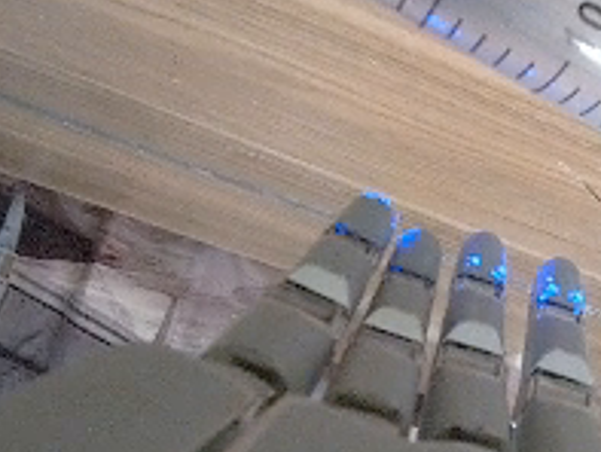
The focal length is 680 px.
| farther of the syringe near (587, 16) and the spot at (123, 71) | The spot at (123, 71). |
| depth margin the spot at (89, 230) over the spot at (443, 7) | 25.1 in. |
| distance from camera to the spot at (370, 169) | 15.2 in. |
| depth to the spot at (224, 50) | 12.9 in. |
| the spot at (32, 68)/the spot at (62, 175) closer to camera | The spot at (32, 68). |
